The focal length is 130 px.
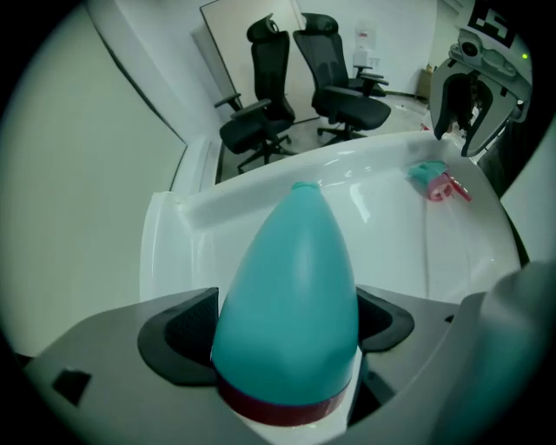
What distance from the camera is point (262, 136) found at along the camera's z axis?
0.850 meters

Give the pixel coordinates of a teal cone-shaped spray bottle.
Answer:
(290, 287)

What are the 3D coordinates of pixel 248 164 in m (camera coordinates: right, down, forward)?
(-0.366, -0.635, 1.352)

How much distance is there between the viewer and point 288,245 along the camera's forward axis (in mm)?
70

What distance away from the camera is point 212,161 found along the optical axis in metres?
1.180

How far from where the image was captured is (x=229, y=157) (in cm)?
146.3

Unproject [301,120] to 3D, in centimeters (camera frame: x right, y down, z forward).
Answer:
(25.5, -138.6, 151.0)

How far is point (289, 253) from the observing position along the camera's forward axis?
0.221ft

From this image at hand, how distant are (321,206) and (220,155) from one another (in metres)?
1.722

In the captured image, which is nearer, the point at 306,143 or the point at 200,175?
the point at 200,175

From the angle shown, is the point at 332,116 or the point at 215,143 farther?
the point at 215,143

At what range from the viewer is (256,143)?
2.933 ft

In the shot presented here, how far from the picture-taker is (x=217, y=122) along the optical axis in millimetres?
1523

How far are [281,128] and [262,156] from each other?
49.8 cm

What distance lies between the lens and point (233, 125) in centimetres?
87.3

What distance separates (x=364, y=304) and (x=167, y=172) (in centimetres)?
131.0

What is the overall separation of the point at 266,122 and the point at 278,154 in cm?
51.7

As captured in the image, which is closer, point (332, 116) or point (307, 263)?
point (307, 263)
